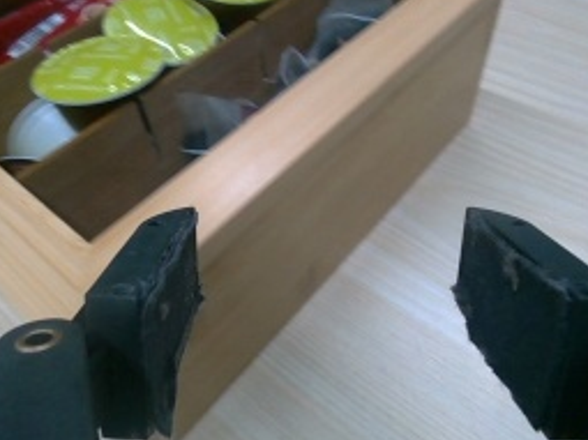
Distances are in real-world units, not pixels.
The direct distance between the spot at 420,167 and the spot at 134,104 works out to 140 millimeters.
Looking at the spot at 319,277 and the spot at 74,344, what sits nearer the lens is the spot at 74,344.
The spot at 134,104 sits 192 millimeters from the camera.
